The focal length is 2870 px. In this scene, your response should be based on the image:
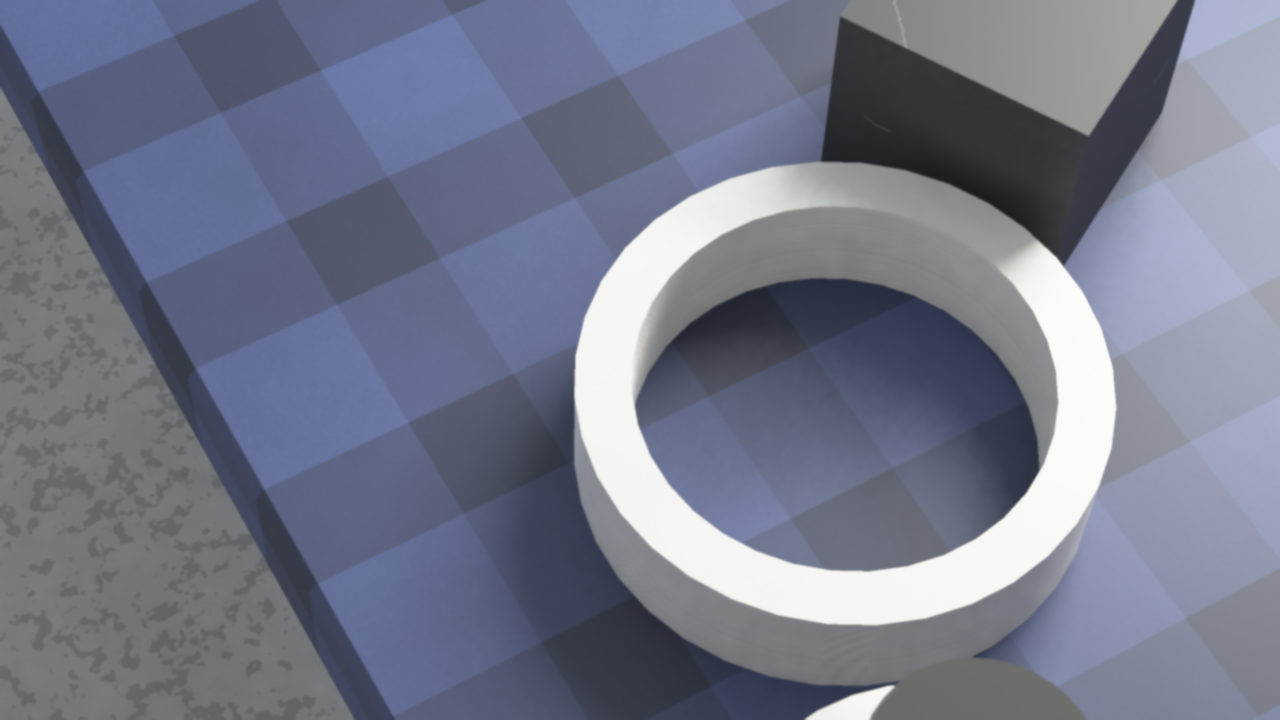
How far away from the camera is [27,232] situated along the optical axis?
5.221ft

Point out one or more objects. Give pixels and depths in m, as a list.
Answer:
- block [1006,98]: 0.510 m

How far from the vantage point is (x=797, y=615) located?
484 millimetres

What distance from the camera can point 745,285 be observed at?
54.5cm

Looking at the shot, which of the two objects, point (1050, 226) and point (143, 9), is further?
point (143, 9)

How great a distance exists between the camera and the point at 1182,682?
506 millimetres

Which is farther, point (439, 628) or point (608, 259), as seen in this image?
point (608, 259)

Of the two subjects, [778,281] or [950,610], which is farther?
[778,281]

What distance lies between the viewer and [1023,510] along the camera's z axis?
0.496 metres

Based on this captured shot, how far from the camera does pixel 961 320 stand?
0.544 metres

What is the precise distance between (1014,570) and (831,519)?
4.4 centimetres

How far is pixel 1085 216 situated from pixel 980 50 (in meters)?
0.048

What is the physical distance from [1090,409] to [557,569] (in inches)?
3.90

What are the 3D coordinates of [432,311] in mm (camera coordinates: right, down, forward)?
(-39, -9, 543)

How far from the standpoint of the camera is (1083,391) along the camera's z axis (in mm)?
509

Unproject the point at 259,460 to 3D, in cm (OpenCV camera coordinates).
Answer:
(-7.0, 1.8, 52.5)

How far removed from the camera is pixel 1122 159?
55.4cm

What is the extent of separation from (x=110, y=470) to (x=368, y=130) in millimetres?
980
